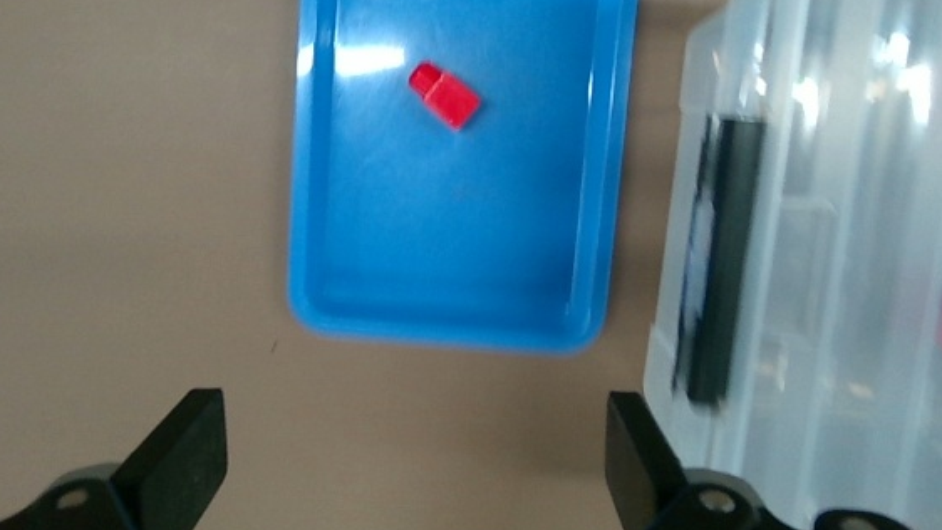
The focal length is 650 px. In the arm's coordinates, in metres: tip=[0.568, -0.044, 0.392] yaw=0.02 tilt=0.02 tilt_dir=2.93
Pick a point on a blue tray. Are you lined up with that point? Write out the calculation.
Blue tray: at (438, 233)
Going straight down, the gripper lands at: (451, 216)
Offset right in the picture ≈ -0.012 m
Offset up in the picture ≈ -0.015 m
Picture right, in the arm's axes = (cos(yaw), sin(yaw)) = (cos(0.02), sin(0.02)) = (1.000, 0.020)
Picture up, in the arm's axes = (-sin(yaw), cos(yaw)) = (-0.020, 1.000)
Move = offset right × picture right + offset up × picture up = -0.012 × (1.000, 0.020) + (-0.015) × (-0.020, 1.000) = (-0.012, -0.015) m
New position = tip + move = (0.568, -0.044) + (-0.012, -0.015) = (0.556, -0.059) m
Distance to move = √((-0.012)² + (-0.015)²) = 0.019 m
Lined up (within 0.02 m)? 0.019 < 0.02, so yes
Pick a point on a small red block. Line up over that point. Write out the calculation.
Small red block: at (453, 101)
Going straight down, the gripper lands at: (451, 216)
Offset right in the picture ≈ 0.004 m
Offset up in the picture ≈ 0.098 m
Picture right, in the arm's axes = (cos(yaw), sin(yaw)) = (cos(0.02), sin(0.02)) = (1.000, 0.020)
Picture up, in the arm's axes = (-sin(yaw), cos(yaw)) = (-0.020, 1.000)
Move = offset right × picture right + offset up × picture up = 0.004 × (1.000, 0.020) + 0.098 × (-0.020, 1.000) = (0.002, 0.098) m
New position = tip + move = (0.568, -0.044) + (0.002, 0.098) = (0.570, 0.054) m
Distance to move = √(0.002² + 0.098²) = 0.098 m
Lined up before moving (within 0.02 m)? 0.098 ≥ 0.02, so no
